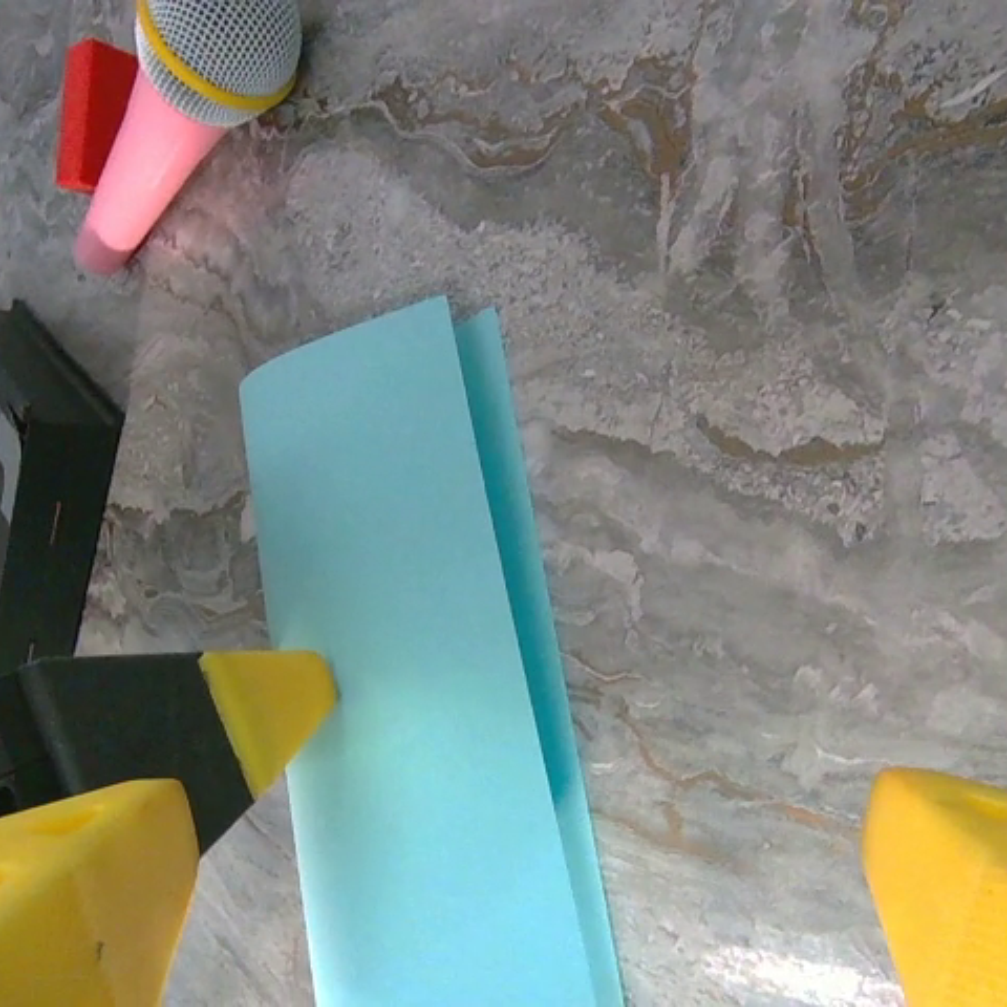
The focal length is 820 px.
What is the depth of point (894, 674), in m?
0.152
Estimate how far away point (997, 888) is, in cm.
6.9
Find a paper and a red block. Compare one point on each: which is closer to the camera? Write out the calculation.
Paper: at (450, 880), depth ≈ 22.3 cm
Red block: at (101, 72), depth ≈ 34.3 cm
Depths: 22.3 < 34.3
Closer to the camera: paper
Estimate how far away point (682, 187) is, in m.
0.183
